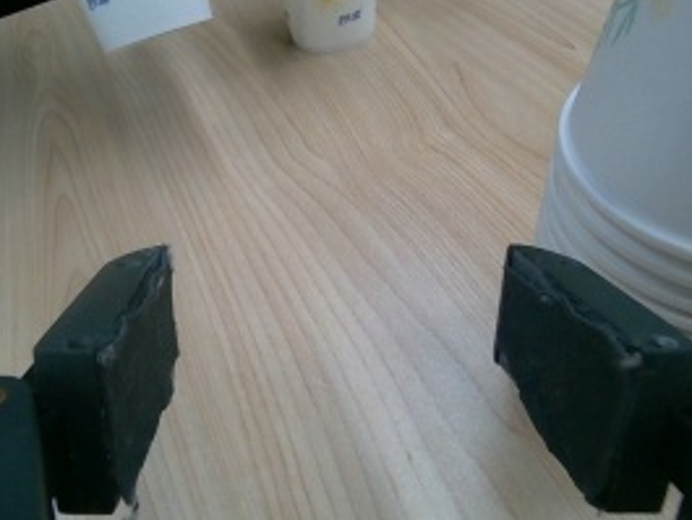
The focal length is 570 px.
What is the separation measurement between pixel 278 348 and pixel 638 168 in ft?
0.47

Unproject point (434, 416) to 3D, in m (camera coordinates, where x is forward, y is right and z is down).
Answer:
(0.193, 0.029, 0.052)

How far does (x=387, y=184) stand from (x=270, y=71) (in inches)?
4.92

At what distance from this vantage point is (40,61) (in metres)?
0.38

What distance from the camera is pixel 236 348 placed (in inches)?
8.53

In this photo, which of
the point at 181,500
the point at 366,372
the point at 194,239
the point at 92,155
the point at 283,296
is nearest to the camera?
the point at 181,500

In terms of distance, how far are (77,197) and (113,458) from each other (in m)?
0.25

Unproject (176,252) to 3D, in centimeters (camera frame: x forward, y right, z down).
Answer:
(25.2, -7.7, -0.4)

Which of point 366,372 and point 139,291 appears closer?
point 139,291

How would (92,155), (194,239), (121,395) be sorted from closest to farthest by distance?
(121,395)
(194,239)
(92,155)

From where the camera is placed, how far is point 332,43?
0.34m

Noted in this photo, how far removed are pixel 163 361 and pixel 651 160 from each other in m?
0.09

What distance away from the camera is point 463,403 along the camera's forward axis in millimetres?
195

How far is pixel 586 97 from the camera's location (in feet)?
0.39

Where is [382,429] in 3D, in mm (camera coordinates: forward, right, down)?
(191, 12, 57)

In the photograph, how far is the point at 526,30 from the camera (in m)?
0.34

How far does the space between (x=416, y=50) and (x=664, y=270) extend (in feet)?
0.83

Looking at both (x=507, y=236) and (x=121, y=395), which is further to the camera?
(x=507, y=236)

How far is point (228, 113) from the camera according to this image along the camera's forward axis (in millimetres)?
316

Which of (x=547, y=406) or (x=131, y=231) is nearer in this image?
(x=547, y=406)

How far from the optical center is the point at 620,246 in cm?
11.8

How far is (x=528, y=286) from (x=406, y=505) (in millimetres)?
110

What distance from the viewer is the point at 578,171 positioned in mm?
123
